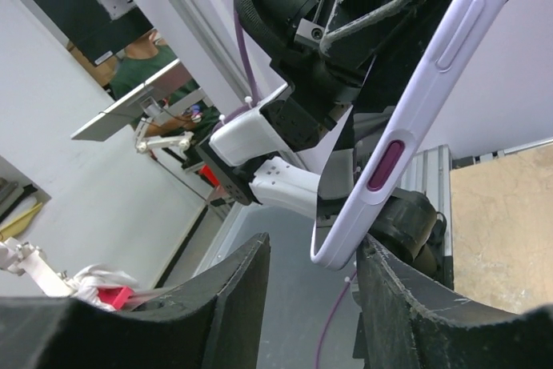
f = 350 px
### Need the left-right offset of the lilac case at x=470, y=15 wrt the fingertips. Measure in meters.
About 0.041 m to the right.

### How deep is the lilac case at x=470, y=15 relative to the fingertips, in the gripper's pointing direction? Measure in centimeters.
I'd say 0.8 cm.

